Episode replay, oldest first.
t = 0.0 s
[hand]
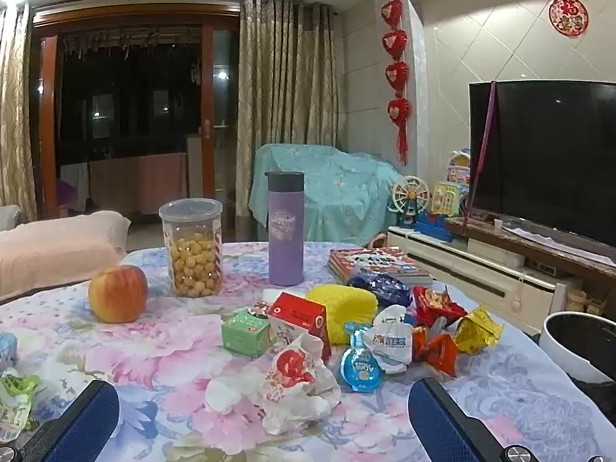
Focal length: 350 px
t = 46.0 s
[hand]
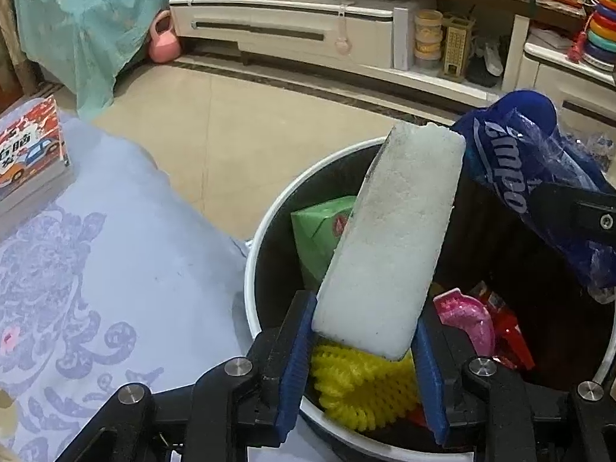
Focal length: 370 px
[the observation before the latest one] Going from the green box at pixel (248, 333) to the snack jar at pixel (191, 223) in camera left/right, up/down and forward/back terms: 0.094 meters left, 0.149 meters up and 0.147 meters forward.
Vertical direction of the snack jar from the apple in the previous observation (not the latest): up
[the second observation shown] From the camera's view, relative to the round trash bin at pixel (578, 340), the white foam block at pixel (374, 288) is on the left.
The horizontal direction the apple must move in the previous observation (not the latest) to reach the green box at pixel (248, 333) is right.
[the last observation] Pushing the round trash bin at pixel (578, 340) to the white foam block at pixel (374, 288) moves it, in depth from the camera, closer
